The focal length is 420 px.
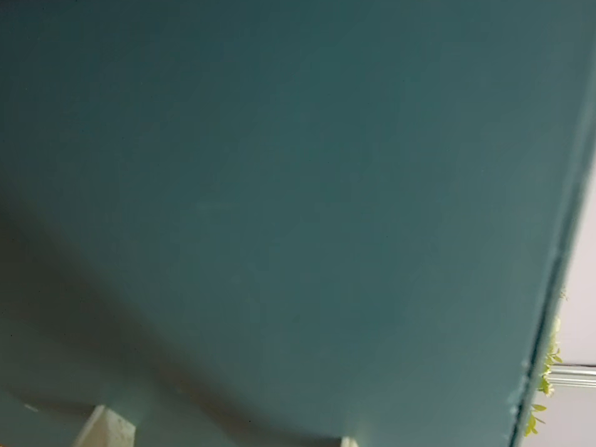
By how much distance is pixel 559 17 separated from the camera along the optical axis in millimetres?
39

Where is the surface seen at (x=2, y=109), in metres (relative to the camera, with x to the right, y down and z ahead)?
(-0.034, -0.012, 0.057)

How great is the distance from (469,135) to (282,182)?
21mm

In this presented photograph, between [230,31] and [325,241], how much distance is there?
0.023 meters

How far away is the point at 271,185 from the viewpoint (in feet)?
0.170

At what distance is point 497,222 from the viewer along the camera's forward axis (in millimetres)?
48

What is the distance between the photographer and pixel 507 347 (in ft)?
0.195

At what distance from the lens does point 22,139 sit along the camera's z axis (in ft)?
0.191

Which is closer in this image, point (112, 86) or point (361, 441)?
point (112, 86)

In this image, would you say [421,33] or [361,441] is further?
[361,441]

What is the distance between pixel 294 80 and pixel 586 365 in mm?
873

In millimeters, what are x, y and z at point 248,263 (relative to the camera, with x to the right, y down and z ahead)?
(-7, 6, 59)

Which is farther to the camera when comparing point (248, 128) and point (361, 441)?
point (361, 441)

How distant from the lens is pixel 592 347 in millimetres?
664

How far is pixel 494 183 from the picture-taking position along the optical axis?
0.046 meters

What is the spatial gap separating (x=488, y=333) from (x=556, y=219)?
20mm

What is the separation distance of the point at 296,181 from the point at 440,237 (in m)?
0.018

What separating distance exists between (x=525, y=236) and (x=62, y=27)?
0.054 m

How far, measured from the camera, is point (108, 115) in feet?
0.175

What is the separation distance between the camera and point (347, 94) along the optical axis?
0.046 metres

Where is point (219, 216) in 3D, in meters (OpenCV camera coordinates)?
(-0.010, 0.000, 0.055)
